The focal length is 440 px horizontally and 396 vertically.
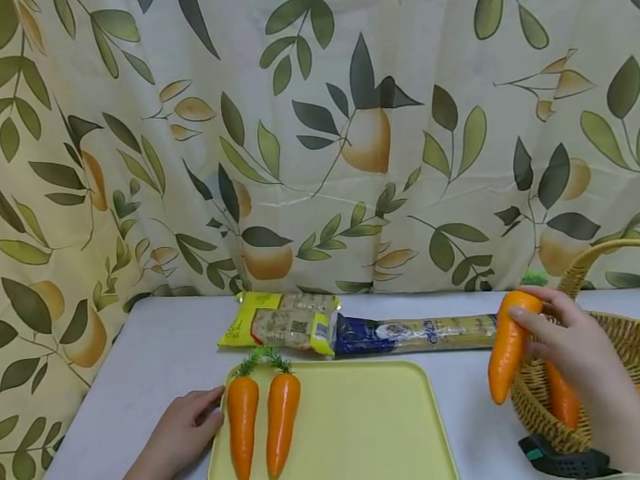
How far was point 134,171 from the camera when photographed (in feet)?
2.386

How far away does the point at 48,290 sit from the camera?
1.857 feet

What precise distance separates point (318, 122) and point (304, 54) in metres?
0.107

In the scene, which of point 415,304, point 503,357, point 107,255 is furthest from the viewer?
point 415,304

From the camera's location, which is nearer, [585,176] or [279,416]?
[279,416]

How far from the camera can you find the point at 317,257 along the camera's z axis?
0.807m

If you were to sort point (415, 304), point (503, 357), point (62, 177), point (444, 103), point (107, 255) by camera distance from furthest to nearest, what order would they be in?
point (415, 304), point (107, 255), point (444, 103), point (62, 177), point (503, 357)

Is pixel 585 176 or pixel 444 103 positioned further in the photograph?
pixel 585 176

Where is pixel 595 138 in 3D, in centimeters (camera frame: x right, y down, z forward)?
(39.2, -16.3, 68.1)

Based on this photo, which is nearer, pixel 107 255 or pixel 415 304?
pixel 107 255

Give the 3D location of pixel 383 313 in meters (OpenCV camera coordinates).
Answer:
(0.105, 0.138, 0.774)

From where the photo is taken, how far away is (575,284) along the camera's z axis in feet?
2.145

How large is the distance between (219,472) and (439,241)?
1.660ft

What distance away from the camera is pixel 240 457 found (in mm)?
572

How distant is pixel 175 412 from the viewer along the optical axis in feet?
1.964

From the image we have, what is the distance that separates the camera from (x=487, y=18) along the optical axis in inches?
22.62

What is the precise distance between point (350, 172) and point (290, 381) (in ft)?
1.197

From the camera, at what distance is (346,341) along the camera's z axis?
2.384 ft

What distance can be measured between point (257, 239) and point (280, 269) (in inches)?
3.06

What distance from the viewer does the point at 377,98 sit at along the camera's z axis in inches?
25.34

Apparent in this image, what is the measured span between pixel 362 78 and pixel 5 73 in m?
0.452

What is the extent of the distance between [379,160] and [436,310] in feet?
1.001

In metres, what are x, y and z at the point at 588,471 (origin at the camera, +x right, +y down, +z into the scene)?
(0.241, 0.233, 0.445)
